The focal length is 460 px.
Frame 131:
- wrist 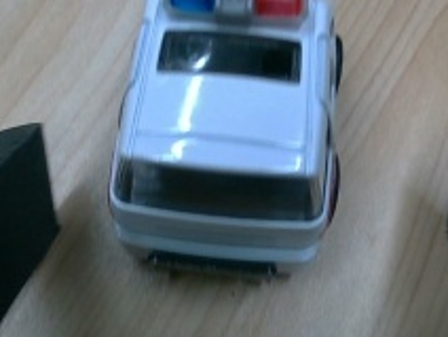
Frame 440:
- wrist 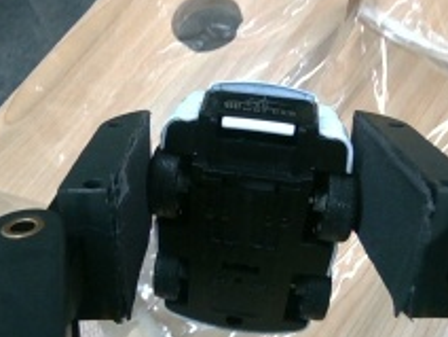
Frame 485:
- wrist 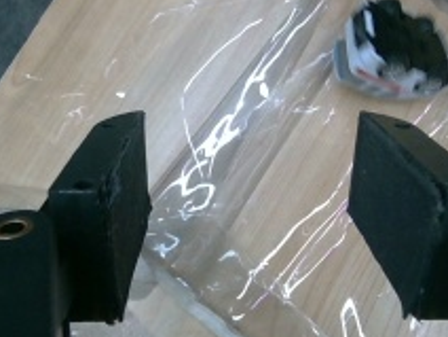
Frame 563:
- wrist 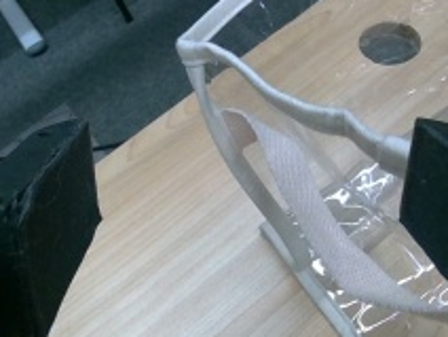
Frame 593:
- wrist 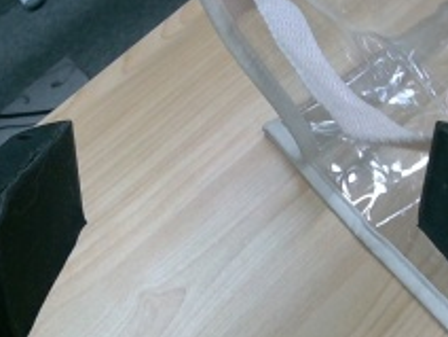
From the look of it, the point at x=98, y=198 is 313 mm from the camera.
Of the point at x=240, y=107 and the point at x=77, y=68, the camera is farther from the point at x=77, y=68.
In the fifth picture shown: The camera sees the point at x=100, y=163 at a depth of 325 mm.
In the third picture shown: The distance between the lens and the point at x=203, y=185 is 284 mm.
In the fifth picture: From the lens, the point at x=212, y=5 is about 185 mm away.
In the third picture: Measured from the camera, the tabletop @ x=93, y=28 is 323 mm away.
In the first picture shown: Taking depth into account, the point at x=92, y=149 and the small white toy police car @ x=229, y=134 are 41 mm apart.
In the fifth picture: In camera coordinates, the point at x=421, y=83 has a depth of 291 mm.
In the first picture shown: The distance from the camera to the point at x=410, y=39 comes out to 123 mm.
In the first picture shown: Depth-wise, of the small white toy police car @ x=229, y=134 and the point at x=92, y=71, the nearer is the small white toy police car @ x=229, y=134.
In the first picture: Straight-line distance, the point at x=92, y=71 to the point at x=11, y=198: 51 mm.
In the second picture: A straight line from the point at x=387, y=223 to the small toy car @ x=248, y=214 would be 30 mm long.
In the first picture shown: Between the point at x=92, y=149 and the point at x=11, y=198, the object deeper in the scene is the point at x=92, y=149.
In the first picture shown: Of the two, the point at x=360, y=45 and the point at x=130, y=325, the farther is the point at x=360, y=45.
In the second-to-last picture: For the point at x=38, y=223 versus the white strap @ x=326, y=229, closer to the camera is the point at x=38, y=223.
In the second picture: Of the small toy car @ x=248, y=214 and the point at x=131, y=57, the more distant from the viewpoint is the point at x=131, y=57.
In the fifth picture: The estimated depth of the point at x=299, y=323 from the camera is 247 mm.
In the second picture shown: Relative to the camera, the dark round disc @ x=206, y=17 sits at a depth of 326 mm.
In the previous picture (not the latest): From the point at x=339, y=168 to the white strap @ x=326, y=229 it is 158 mm.
